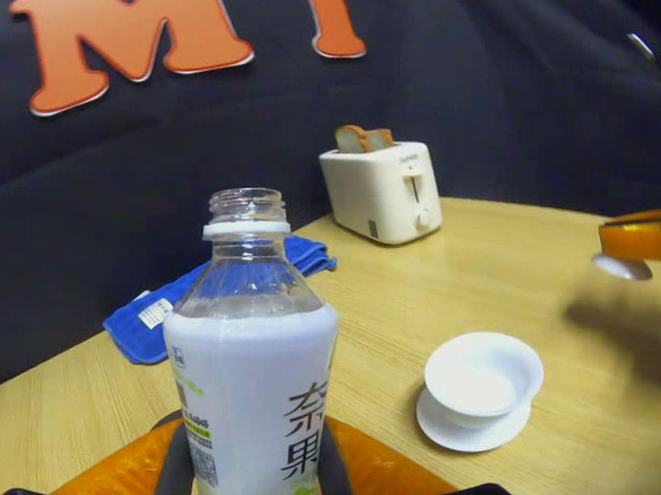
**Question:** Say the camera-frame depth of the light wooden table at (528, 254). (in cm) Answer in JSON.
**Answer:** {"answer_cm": 45.2}

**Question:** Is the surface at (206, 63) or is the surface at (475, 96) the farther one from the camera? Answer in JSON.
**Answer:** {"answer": "surface at (475, 96)"}

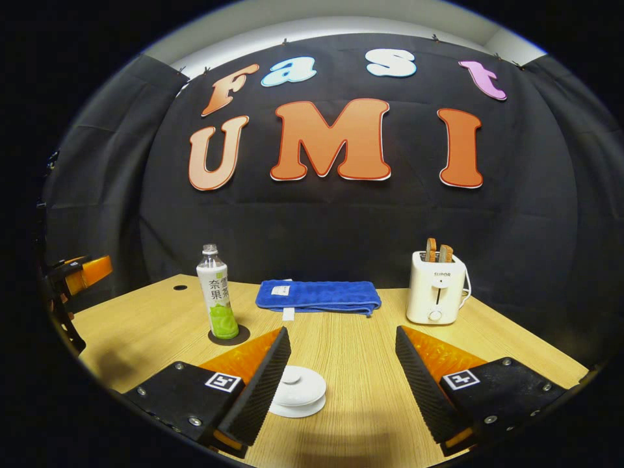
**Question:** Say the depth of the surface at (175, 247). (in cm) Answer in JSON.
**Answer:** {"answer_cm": 81.6}

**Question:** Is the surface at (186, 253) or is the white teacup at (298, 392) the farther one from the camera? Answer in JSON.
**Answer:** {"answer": "surface at (186, 253)"}

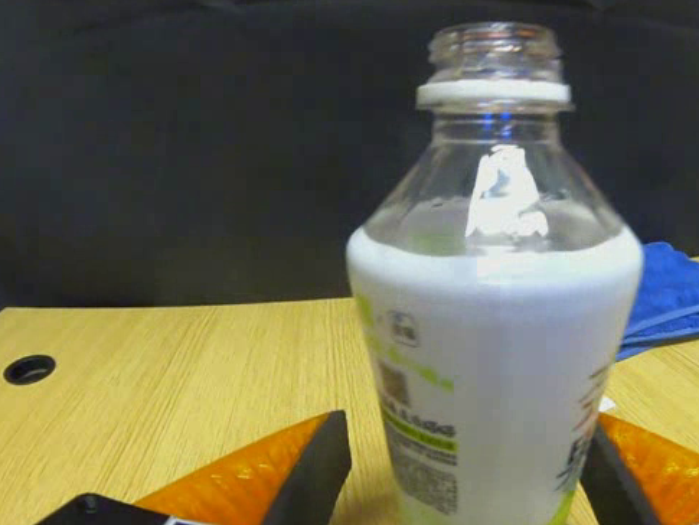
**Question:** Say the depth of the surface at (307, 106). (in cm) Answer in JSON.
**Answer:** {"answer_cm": 41.9}

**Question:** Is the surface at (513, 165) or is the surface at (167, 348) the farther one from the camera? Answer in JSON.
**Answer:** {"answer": "surface at (167, 348)"}

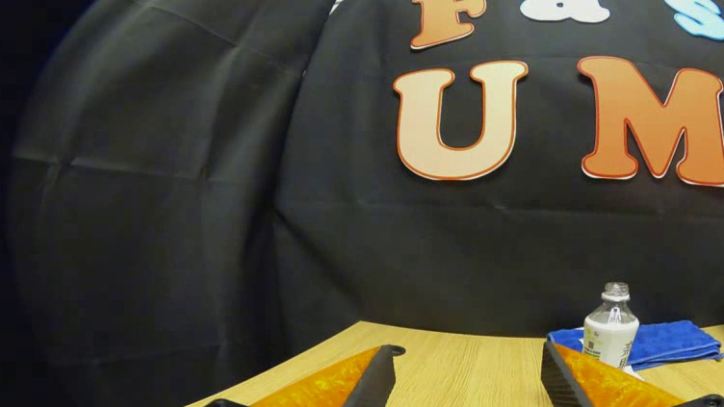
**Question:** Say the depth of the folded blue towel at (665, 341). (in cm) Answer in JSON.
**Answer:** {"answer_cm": 31.5}

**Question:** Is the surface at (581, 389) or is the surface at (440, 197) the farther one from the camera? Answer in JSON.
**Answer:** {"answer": "surface at (440, 197)"}

